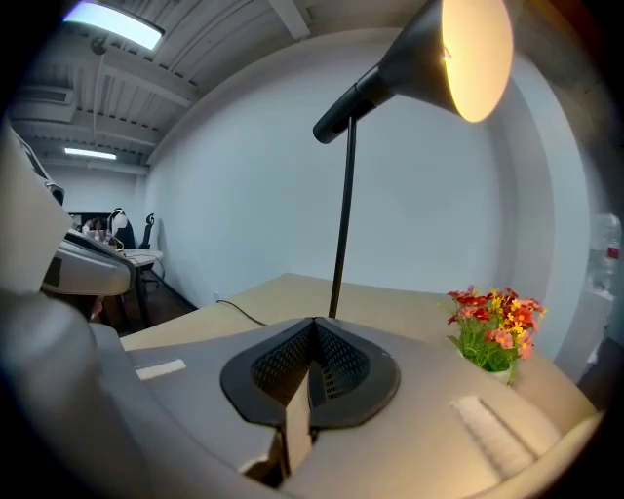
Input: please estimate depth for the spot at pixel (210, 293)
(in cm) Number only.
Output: 118.4
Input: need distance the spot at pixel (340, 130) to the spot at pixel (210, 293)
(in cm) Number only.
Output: 155.2
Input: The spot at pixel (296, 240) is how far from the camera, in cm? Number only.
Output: 80.8
